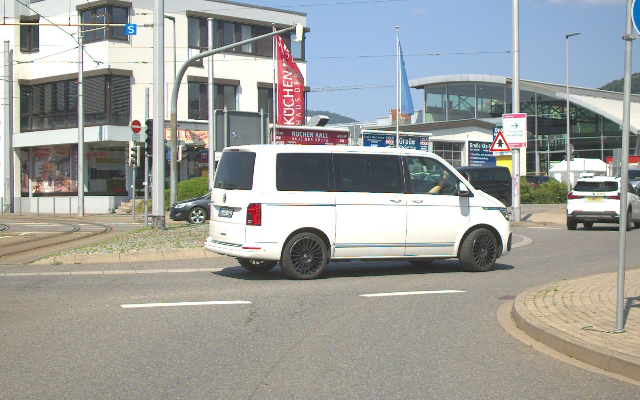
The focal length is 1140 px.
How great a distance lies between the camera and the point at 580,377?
8.75 m

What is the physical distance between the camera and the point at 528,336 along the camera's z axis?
35.9 ft

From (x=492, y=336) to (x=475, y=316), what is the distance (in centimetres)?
167

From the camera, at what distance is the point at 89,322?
1194 centimetres

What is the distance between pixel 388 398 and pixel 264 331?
3.50 meters

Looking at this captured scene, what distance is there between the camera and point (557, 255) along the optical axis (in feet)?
74.3

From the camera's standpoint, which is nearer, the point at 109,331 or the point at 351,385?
the point at 351,385

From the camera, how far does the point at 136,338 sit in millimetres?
10751

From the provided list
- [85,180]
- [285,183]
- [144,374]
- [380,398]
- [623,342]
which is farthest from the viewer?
[85,180]

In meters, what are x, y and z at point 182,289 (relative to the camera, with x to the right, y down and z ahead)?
(-1.87, 1.28, 15.71)

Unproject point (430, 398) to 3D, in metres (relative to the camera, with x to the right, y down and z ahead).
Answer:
(0.78, 1.40, 7.96)

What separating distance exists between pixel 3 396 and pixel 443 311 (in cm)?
612

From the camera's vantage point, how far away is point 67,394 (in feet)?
26.8

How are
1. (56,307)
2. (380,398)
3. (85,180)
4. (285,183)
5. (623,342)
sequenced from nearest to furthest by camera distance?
(380,398) → (623,342) → (56,307) → (285,183) → (85,180)

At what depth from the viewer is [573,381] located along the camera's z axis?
857 cm

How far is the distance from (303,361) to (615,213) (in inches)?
985

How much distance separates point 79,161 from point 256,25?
12.4 meters

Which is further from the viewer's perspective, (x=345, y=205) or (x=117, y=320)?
(x=345, y=205)

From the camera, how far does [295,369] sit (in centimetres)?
912

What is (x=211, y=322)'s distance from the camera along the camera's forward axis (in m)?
12.0

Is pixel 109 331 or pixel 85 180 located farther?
pixel 85 180

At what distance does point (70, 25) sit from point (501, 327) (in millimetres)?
52193

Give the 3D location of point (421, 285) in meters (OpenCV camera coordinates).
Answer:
(1.47, 1.26, 16.18)
